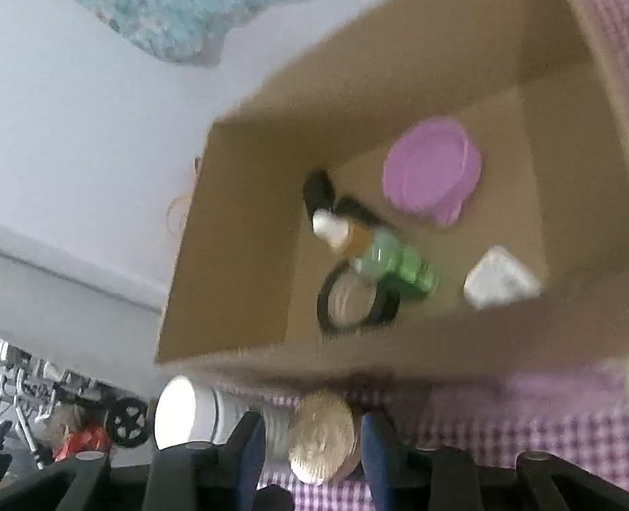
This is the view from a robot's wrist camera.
Please tell me the depth of the gold tin at x=322, y=446 as seen from the camera. -> I'd estimate 272 mm.
I want to know how far the gold tin at x=322, y=446 is from pixel x=189, y=143. -> I get 911 mm.
Of pixel x=302, y=310 and pixel x=2, y=453, which sits deeper in the scene? -> Pixel x=2, y=453 is more distant.
distance camera pixel x=552, y=37 -> Depth: 271 mm.
How far is pixel x=137, y=336 located from pixel x=302, y=310? -> Roughly 753 mm in a straight line.
Quick one: depth of pixel x=39, y=333? -> Pixel x=39, y=333 sits about 885 mm away.
